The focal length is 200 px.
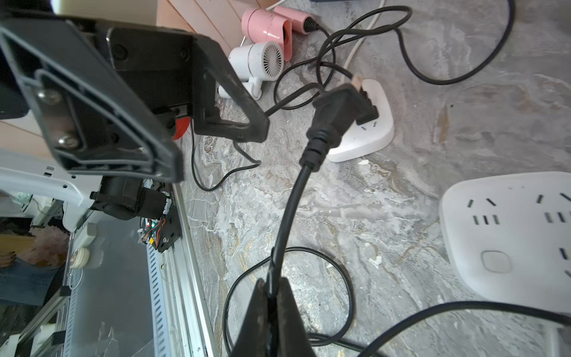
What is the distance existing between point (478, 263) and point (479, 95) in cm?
17.7

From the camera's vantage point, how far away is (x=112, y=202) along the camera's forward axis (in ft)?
1.184

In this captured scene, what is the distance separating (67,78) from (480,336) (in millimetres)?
326

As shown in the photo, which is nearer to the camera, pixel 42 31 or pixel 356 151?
pixel 42 31

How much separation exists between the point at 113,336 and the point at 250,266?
1.301ft

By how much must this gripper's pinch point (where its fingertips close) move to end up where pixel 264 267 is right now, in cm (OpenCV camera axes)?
(-1.4, 7.8, 20.6)

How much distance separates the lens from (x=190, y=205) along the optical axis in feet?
1.464

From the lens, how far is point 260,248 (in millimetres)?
316

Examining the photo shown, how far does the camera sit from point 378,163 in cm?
26.2

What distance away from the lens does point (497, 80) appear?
223 mm

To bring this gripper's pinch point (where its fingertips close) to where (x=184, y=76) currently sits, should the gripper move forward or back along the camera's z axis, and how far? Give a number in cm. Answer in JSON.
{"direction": "forward", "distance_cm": 5.0}

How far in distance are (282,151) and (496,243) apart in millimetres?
273

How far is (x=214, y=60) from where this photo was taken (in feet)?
0.453

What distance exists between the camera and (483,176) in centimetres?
20.4

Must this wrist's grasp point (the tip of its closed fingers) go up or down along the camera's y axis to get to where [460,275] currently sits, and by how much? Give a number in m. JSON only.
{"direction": "down", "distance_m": 0.032}

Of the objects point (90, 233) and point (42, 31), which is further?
point (90, 233)

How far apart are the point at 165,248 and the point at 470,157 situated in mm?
518

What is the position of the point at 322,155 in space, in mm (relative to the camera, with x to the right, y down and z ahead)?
(24, -10, 97)

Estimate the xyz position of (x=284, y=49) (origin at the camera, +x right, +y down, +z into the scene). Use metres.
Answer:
(0.022, -0.247, 0.418)

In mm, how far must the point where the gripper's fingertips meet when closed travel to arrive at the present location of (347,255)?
182

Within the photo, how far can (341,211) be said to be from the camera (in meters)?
0.268

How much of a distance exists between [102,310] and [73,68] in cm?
65.3

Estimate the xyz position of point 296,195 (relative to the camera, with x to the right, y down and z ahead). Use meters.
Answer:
(0.010, 0.008, 0.089)

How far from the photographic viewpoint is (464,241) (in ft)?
0.579

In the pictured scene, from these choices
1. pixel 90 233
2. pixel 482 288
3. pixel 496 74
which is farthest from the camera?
pixel 90 233

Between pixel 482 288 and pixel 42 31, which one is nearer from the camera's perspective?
pixel 42 31

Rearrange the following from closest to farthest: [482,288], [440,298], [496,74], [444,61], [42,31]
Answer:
[42,31] < [482,288] < [440,298] < [496,74] < [444,61]
